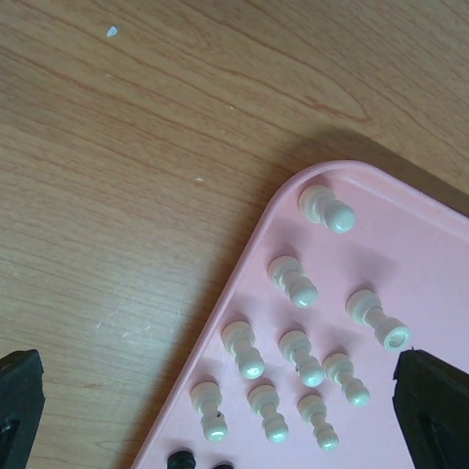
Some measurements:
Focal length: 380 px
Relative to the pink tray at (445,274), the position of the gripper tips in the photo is lower.
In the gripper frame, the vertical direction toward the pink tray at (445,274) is down.
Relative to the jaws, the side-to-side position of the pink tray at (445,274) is 12 cm right.
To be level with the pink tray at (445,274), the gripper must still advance 10 cm.
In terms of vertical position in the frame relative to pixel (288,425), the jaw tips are further up.
